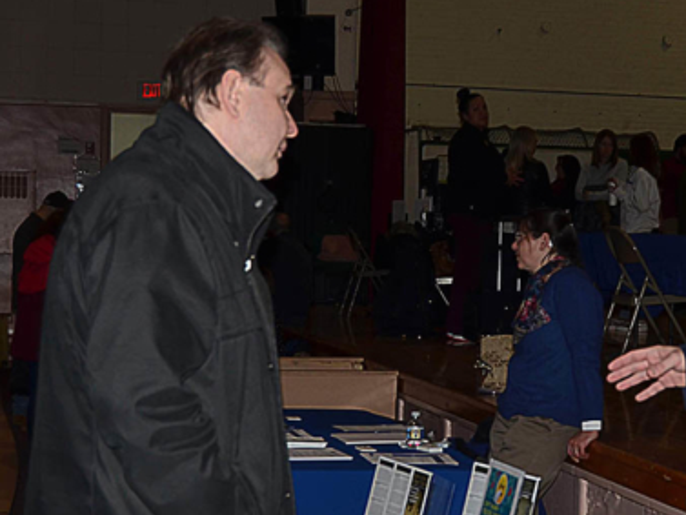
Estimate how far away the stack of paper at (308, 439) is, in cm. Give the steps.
Edge pixels: (286, 441), (326, 441)
Physical size ≈ 14.0 cm
Apparent size = 326 - 286 = 40 px
Focal length ≈ 1150 px
Distance from the camera = focal length · physical size / apparent size = 1150 · 14.0 / 40 = 402.5 cm
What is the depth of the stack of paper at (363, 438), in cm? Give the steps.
Edge pixels: (332, 437), (405, 435)
Physical size ≈ 26.0 cm
Apparent size = √((405 - 332)² + (437 - 435)²) = 73 px
Distance from the camera = focal length · physical size / apparent size = 1150 · 26.0 / 73 = 409.6 cm
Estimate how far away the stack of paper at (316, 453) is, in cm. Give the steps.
Edge pixels: (288, 454), (351, 455)
Physical size ≈ 20.1 cm
Apparent size = √((351 - 288)² + (455 - 454)²) = 63 px
Distance from the camera = focal length · physical size / apparent size = 1150 · 20.1 / 63 = 366.9 cm
